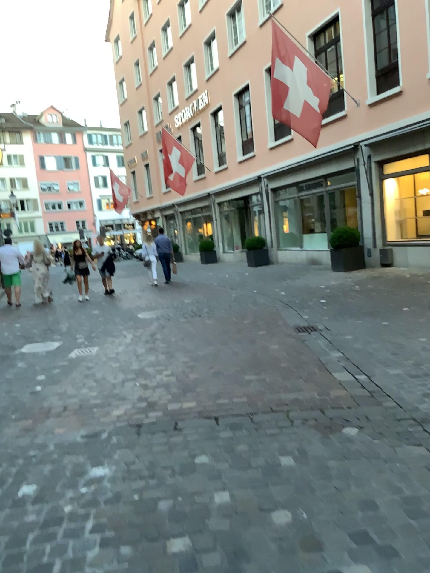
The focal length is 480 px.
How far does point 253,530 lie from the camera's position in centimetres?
201

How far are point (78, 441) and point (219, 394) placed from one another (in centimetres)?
116

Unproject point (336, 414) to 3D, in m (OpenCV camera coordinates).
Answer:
(0.83, 0.91, 3.23)

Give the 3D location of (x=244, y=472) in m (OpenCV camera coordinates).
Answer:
(0.16, 1.02, 2.52)

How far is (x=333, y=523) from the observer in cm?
202

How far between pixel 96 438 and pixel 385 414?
6.33 ft

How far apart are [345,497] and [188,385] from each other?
2101 millimetres

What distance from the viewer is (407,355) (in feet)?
14.3

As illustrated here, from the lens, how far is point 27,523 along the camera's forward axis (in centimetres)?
224

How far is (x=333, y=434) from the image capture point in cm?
292

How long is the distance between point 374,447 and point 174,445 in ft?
3.86

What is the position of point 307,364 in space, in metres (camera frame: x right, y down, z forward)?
(0.86, 0.78, 4.41)

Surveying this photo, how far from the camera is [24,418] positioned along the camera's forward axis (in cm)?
373

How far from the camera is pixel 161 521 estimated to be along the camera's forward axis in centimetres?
214

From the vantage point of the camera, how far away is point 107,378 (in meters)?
4.62

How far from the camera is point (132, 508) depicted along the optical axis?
2271mm
